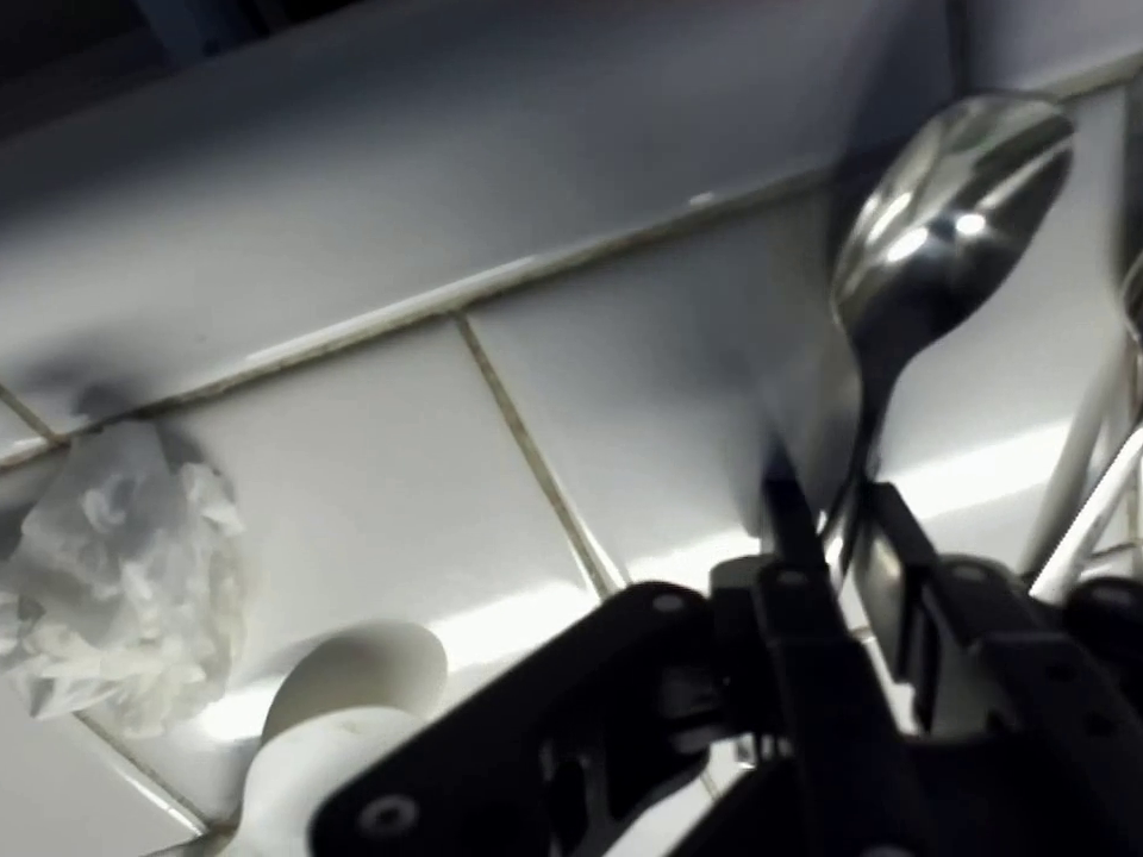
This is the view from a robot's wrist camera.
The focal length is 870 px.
Could you tell me the width of the crumpled translucent scrap?
[A] 1.0 cm [B] 9.4 cm [C] 4.4 cm [D] 2.1 cm
Answer:
[C]
Can you tell how far the crumpled translucent scrap is from the camera?
[A] 6.6 cm [B] 26.8 cm [C] 13.3 cm
Answer:
[C]
